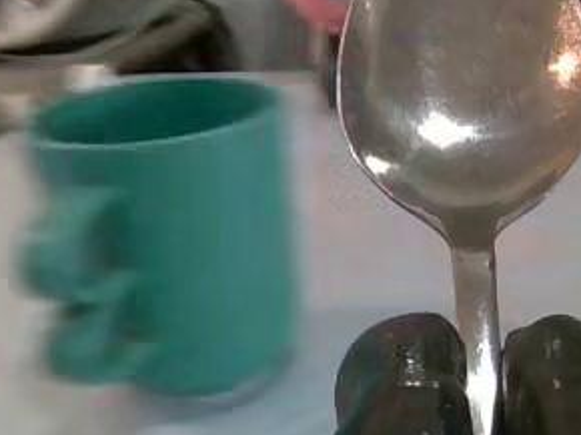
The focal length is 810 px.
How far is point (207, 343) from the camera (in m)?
0.254
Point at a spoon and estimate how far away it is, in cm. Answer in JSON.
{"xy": [467, 51], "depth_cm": 12.5}
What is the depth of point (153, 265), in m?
0.232
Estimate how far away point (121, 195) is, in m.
0.220
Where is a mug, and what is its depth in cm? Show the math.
Location: (161, 253)
Opposite edges: (25, 236), (291, 236)
Apparent span = 291 − 25 = 266 px
Actual span ≈ 8.1 cm
Distance = focal length × actual span ÷ apparent span = 810 × 8.1 ÷ 266 = 24.7 cm
